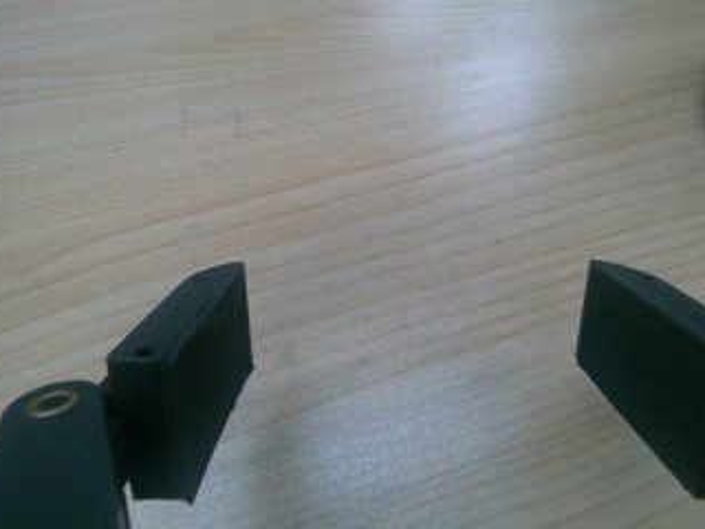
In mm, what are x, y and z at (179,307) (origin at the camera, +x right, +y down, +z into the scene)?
(-29, 7, 81)

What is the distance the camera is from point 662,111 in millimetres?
183

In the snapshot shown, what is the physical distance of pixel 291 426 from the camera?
121 millimetres

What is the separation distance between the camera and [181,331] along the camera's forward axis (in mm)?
73

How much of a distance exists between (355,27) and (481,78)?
67 millimetres

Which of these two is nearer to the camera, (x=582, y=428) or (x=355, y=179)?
(x=582, y=428)

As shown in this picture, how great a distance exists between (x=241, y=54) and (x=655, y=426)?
0.206 metres

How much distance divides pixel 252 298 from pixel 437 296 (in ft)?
0.179

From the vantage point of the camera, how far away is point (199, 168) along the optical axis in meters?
0.172

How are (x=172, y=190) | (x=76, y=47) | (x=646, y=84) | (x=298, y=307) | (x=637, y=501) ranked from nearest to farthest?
1. (x=637, y=501)
2. (x=298, y=307)
3. (x=172, y=190)
4. (x=646, y=84)
5. (x=76, y=47)

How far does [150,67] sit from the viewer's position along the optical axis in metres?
0.208

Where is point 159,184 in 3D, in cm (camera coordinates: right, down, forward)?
(-6.8, -2.8, 16.8)

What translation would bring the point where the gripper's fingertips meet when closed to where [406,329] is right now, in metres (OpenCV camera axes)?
(0.002, 0.012, 0.023)

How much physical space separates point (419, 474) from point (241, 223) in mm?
93

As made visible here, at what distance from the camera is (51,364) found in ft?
0.432

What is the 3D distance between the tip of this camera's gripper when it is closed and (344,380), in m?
0.032

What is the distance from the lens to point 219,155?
0.176 meters

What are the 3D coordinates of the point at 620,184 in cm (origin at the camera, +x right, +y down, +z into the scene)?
(9.3, -2.8, 16.3)

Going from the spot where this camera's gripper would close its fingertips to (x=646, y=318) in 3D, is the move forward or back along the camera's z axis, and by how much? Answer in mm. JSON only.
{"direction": "back", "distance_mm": 34}

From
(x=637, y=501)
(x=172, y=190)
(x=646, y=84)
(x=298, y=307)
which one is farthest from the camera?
(x=646, y=84)

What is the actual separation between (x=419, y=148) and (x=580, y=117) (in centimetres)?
6.5

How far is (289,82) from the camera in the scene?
19.9cm

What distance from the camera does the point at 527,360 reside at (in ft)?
0.423

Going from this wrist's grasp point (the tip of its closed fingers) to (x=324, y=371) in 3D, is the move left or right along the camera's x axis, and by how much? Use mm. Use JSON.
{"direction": "left", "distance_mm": 20}

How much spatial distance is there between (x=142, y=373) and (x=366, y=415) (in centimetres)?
6.9

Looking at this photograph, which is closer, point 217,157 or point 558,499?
point 558,499

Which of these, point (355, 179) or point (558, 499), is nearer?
point (558, 499)
